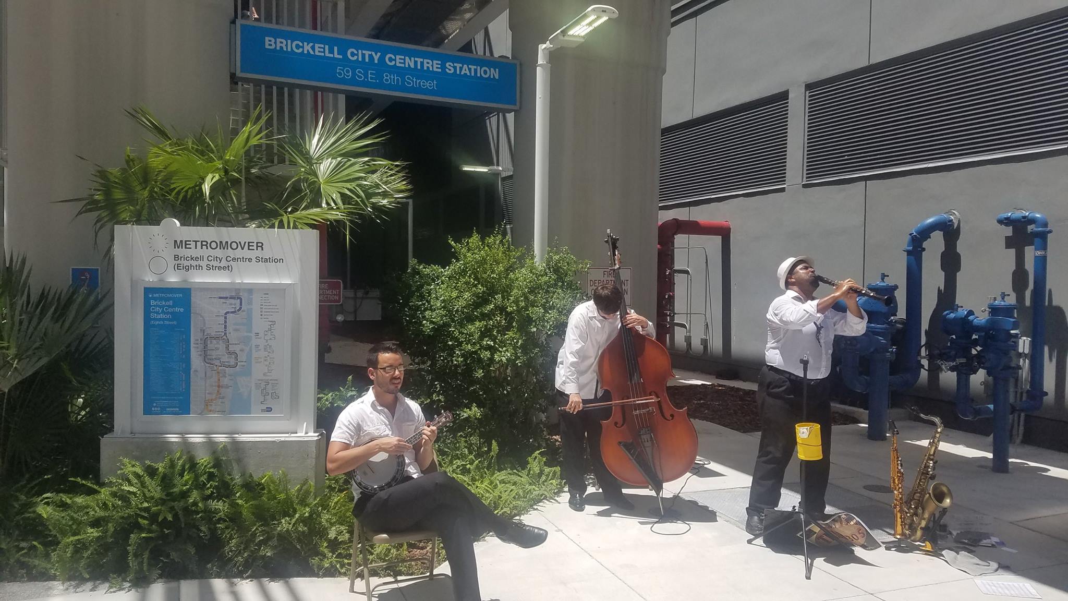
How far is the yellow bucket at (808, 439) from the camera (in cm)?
460.2
